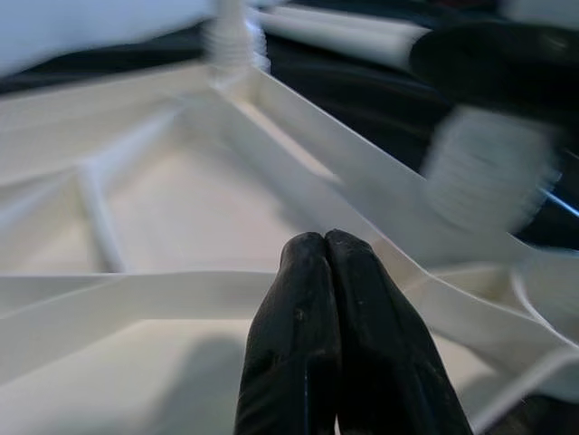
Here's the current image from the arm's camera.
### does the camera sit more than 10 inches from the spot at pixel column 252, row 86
yes

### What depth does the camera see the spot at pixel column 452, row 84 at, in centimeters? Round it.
13 centimeters

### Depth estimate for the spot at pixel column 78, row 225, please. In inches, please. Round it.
8 inches

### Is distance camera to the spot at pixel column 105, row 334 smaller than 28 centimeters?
yes

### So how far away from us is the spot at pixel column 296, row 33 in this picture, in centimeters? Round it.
49 centimeters

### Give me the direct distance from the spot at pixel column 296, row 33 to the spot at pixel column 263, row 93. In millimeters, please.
224 millimeters

